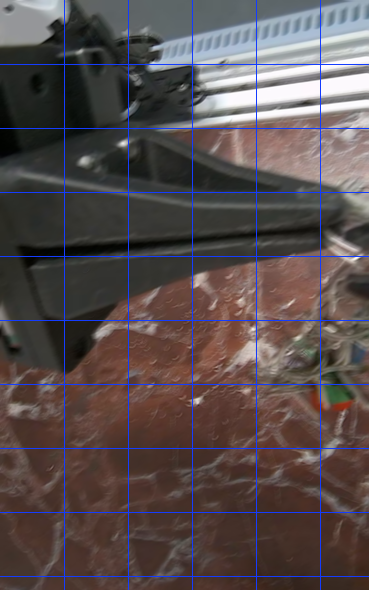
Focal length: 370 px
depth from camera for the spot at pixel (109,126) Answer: It's roughly 126 millimeters from the lens.
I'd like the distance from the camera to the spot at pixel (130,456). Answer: I'd say 417 millimeters.
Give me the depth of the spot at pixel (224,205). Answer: Approximately 93 millimeters.
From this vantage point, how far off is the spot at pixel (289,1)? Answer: About 408 millimeters.
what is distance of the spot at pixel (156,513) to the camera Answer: About 399 millimeters from the camera.
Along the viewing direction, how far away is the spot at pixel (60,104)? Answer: Roughly 114 millimeters.
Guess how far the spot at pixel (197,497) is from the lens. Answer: The spot at pixel (197,497) sits about 386 millimeters away.
